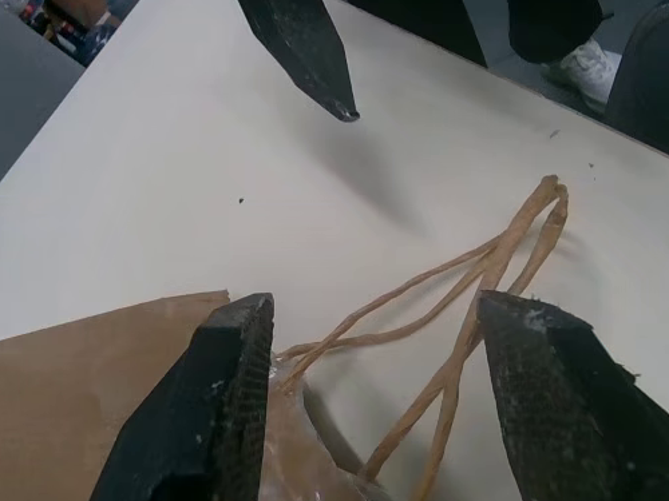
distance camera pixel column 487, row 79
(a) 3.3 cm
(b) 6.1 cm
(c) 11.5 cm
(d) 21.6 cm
(d) 21.6 cm

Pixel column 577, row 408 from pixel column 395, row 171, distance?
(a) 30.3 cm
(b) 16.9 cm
(b) 16.9 cm

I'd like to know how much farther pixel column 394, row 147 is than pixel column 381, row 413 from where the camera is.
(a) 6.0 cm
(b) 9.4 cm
(a) 6.0 cm

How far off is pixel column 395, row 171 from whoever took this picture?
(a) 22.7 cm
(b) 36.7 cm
(a) 22.7 cm

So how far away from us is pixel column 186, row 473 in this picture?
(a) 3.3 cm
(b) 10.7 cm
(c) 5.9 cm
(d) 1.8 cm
(c) 5.9 cm

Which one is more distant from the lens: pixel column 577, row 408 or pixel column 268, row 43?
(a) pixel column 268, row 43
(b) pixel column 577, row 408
(a) pixel column 268, row 43

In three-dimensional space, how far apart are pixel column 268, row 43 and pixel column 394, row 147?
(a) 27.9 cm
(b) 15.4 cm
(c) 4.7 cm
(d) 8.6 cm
(d) 8.6 cm

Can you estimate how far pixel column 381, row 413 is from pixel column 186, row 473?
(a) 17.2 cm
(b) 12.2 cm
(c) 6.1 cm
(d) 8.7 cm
(b) 12.2 cm

